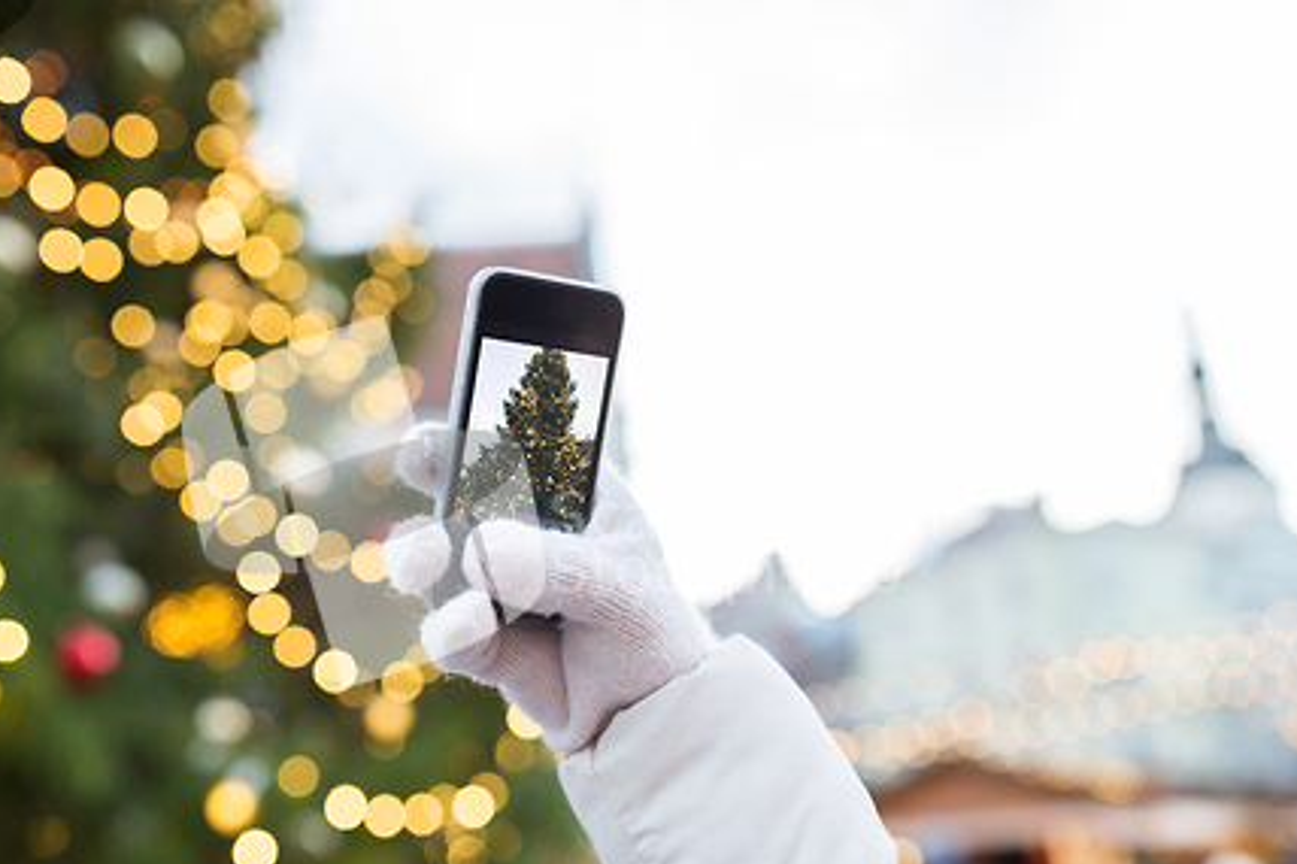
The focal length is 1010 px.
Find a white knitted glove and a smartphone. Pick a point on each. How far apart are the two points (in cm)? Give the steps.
White knitted glove: at (562, 580), depth ≈ 29.9 cm
Smartphone: at (528, 407), depth ≈ 34.0 cm
Gap in the image plane ≈ 5.6 cm
Depth gap = 34.0 - 29.9 = 4.1 cm
Straight-line distance = √(gap in the image plane² + depth gap²) = √(5.6² + 4.1²) = 6.9 cm
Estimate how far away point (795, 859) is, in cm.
31.3
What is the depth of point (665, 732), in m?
0.32
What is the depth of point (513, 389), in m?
0.34
